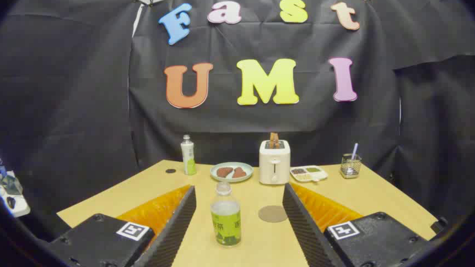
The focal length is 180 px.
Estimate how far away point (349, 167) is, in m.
0.653
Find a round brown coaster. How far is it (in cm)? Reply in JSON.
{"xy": [271, 213], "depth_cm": 43.0}
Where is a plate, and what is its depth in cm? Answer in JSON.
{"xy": [232, 164], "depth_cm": 87.7}
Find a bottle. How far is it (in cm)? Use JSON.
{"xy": [225, 207], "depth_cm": 29.4}
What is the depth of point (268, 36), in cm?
97.4
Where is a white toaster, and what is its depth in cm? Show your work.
Pixel: (274, 156)
Edge pixels: (259, 162), (290, 162)
Apparent size = 290 - 259 = 31 px
Actual size ≈ 11.9 cm
Distance from the camera = focal length × actual size / apparent size = 180 × 11.9 / 31 = 69.1 cm
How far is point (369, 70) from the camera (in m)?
0.874
